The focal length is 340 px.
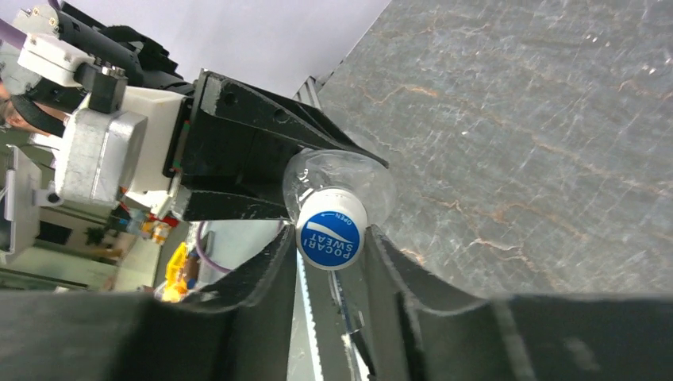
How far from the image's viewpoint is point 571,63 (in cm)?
30.3

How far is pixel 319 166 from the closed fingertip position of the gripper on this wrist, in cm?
4.7

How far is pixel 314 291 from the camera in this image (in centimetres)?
45.1

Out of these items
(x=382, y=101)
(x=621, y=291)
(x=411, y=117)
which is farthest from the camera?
(x=382, y=101)

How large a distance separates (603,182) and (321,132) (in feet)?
0.686

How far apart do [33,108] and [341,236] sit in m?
0.197

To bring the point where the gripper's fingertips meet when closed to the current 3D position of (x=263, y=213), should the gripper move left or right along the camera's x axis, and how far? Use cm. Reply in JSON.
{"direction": "left", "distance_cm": 4.5}

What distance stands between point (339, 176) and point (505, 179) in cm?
20.3

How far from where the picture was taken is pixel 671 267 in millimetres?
205

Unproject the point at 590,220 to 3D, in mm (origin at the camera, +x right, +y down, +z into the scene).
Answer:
(185, 21, 245)

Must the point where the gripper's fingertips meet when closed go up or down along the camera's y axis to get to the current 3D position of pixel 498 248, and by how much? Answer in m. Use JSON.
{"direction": "down", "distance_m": 0.031}

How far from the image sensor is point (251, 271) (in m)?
0.092

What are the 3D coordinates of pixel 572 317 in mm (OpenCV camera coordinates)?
(23, 12, 33)

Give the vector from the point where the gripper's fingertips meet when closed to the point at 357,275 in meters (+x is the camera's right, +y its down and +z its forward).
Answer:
(0.028, 0.082, 0.255)

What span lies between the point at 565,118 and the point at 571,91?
27 millimetres

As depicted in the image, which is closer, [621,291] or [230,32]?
[621,291]

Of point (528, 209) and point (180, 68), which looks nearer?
point (528, 209)

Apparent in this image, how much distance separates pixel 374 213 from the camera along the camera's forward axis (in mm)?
169

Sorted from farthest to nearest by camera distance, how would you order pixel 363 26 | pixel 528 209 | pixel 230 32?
1. pixel 363 26
2. pixel 230 32
3. pixel 528 209

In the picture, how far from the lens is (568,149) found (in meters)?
0.276

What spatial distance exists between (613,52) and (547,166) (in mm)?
106

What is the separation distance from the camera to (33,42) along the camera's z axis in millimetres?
144

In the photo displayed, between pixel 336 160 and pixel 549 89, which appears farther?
pixel 549 89

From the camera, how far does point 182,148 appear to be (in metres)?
0.197

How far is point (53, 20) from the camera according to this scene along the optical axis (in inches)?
7.21

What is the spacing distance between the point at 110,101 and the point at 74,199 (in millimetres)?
46

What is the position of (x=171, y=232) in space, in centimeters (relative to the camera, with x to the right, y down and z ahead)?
(-211.6, 52.6, 443.6)
